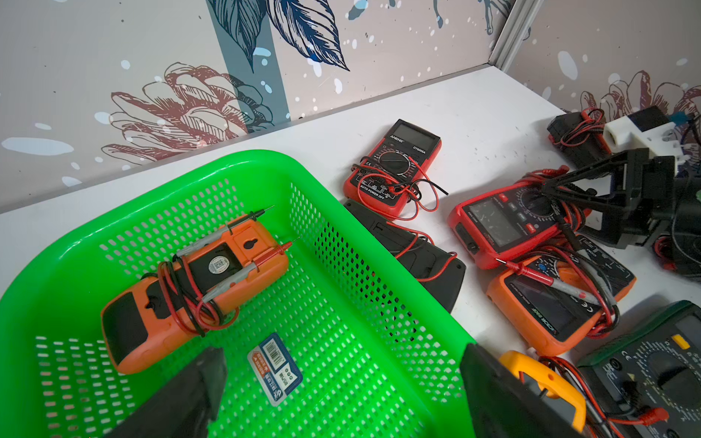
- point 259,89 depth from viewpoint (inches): 17.5
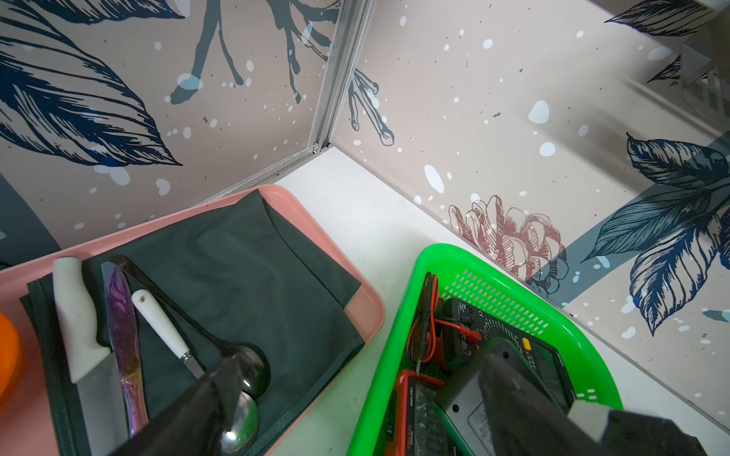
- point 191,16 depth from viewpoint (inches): 10.3
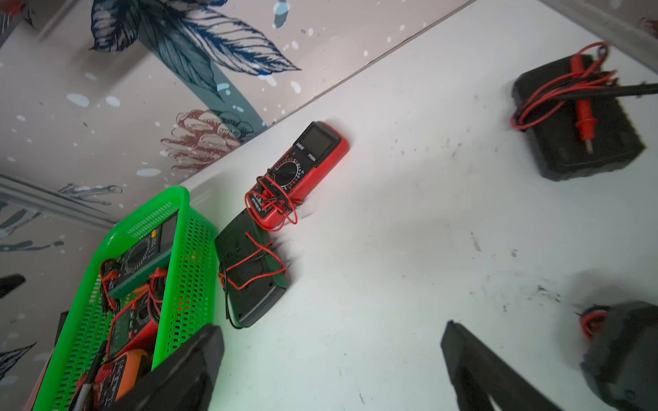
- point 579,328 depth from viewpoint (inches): 7.4
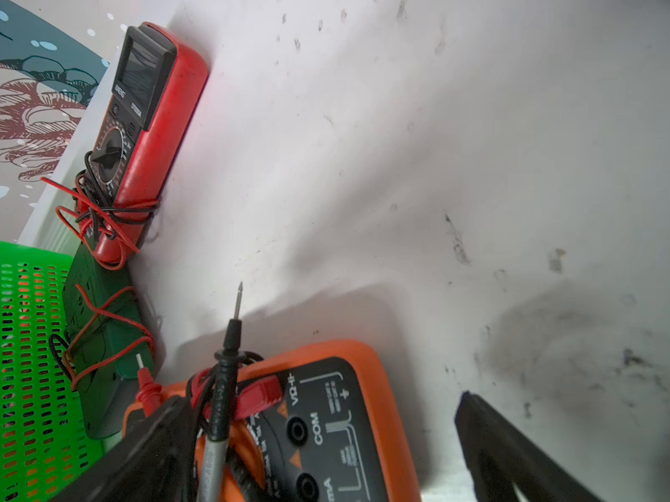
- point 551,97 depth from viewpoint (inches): 4.2
